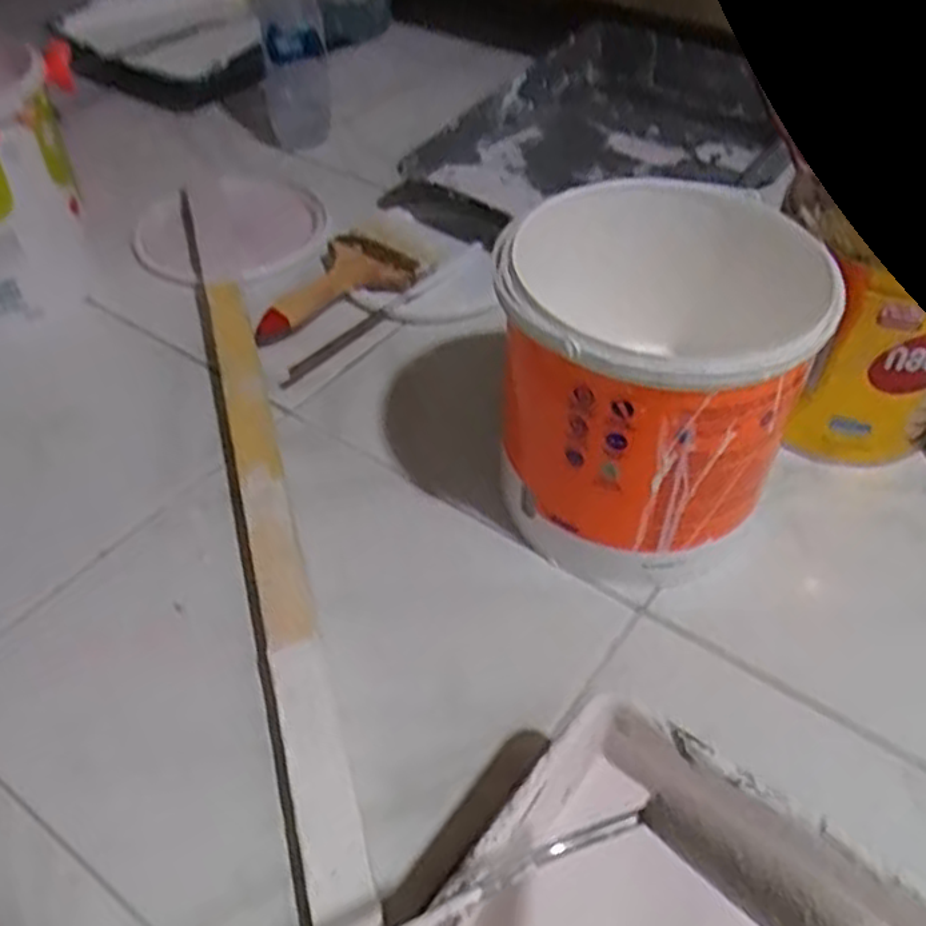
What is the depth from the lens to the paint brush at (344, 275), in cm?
77.6
